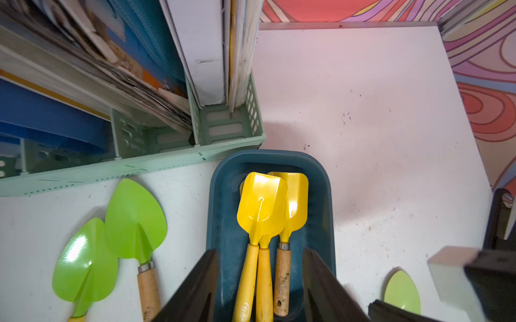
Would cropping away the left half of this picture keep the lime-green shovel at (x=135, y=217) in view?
no

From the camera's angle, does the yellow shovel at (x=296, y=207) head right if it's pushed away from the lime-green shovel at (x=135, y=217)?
yes

